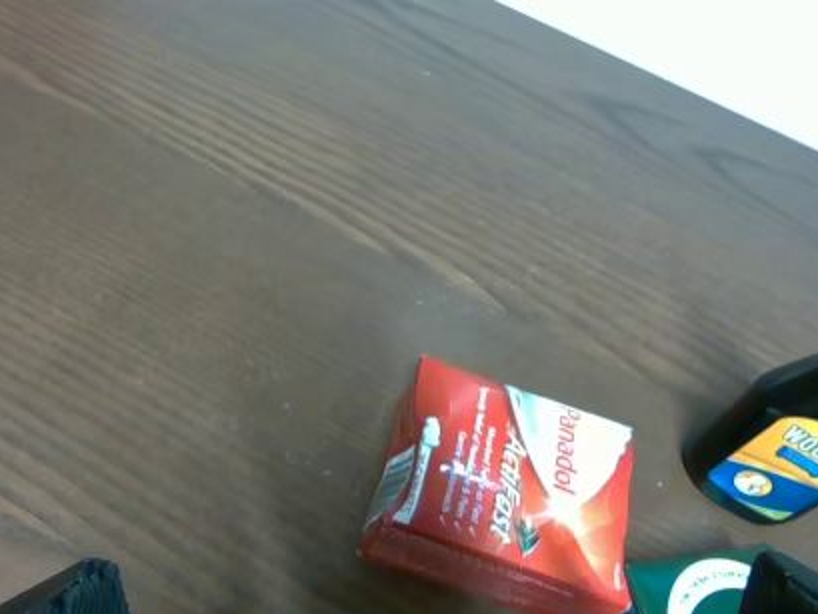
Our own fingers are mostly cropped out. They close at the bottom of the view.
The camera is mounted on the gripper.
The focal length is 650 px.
1. Tell me how far the end effector's fingertips are from the small dark bottle.
A) 339 millimetres
B) 198 millimetres
C) 115 millimetres
B
2. right shift needed to reach the red box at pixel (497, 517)?
A) Yes
B) No
A
3. how far do I still have to push forward to be even with the red box
A) 92 millimetres
B) 64 millimetres
A
